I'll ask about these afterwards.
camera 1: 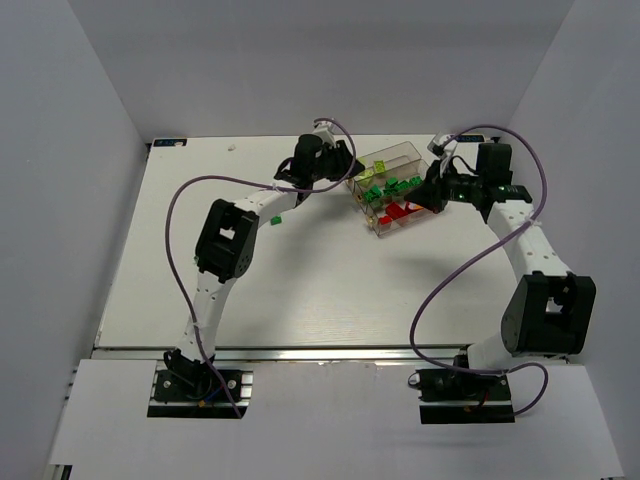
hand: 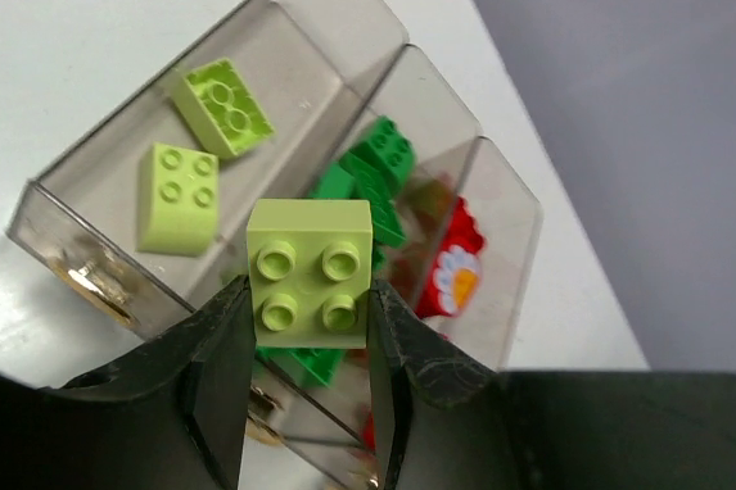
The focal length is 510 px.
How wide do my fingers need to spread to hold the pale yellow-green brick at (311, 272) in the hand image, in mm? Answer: 32
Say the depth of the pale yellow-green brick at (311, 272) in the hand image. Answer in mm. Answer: 133
